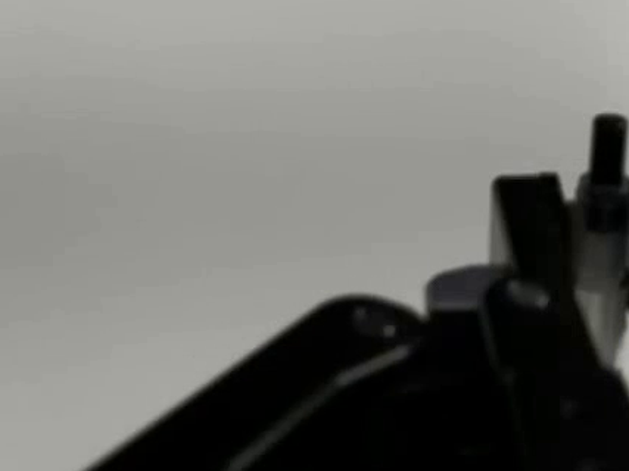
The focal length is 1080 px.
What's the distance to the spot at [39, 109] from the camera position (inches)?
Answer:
18.4
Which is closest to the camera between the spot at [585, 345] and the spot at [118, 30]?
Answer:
spot at [585, 345]
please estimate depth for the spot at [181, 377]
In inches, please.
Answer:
17.6
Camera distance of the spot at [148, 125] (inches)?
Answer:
18.4
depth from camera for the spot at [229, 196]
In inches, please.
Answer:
18.2
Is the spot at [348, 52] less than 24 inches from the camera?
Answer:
Yes.
